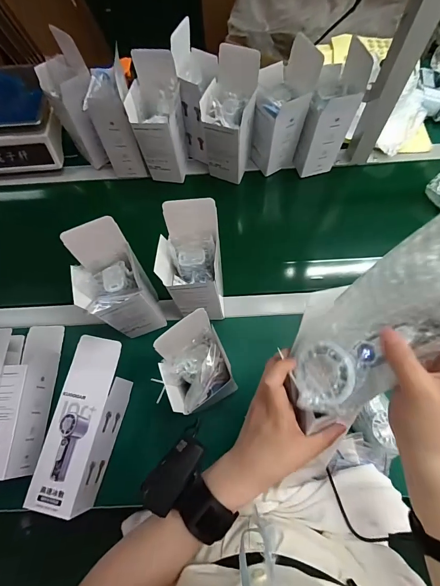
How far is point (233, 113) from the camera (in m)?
0.569
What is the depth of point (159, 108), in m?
0.575
